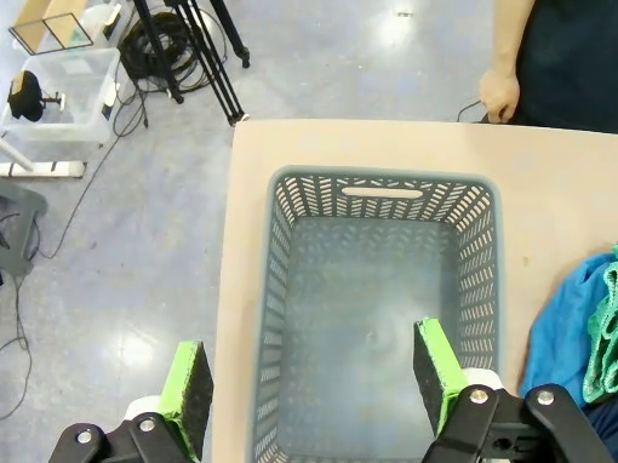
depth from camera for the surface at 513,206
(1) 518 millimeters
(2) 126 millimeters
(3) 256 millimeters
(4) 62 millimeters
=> (1) 518 millimeters
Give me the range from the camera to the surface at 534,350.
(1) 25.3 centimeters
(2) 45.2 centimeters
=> (2) 45.2 centimeters
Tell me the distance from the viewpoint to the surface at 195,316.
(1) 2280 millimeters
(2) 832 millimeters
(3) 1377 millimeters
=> (3) 1377 millimeters
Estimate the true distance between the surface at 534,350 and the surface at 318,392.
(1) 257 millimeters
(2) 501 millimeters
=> (1) 257 millimeters
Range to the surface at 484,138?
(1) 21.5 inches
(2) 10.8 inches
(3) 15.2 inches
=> (1) 21.5 inches
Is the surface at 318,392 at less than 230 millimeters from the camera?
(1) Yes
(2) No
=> (2) No
